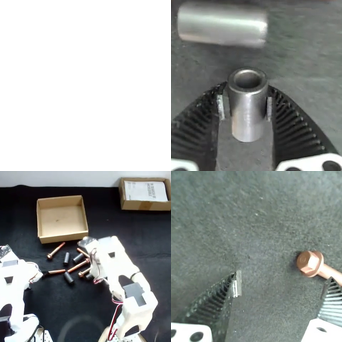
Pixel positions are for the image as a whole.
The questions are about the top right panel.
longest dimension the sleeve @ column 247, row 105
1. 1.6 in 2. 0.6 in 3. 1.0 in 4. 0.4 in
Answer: 1
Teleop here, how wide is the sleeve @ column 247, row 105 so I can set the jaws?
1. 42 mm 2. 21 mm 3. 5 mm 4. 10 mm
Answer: 2
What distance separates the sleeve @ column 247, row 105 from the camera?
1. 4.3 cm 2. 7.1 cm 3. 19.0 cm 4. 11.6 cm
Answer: 4
